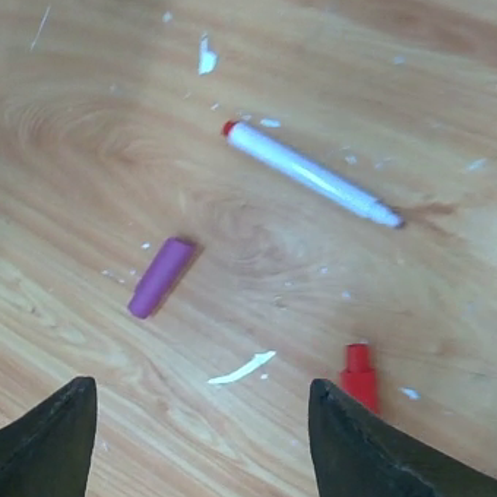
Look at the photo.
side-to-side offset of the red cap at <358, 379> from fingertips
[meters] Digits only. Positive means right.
+0.07
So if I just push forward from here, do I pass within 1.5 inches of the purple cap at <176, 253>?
no
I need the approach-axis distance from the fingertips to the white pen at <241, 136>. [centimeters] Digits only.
13
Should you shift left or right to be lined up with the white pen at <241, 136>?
right
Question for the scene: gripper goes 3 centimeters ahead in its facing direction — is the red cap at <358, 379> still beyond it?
yes
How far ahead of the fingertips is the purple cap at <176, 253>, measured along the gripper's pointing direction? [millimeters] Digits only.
104
